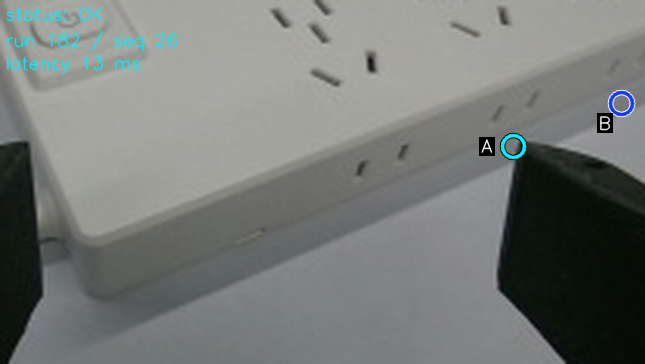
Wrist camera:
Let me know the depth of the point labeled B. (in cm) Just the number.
21.4

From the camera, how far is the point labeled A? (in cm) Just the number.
19.8

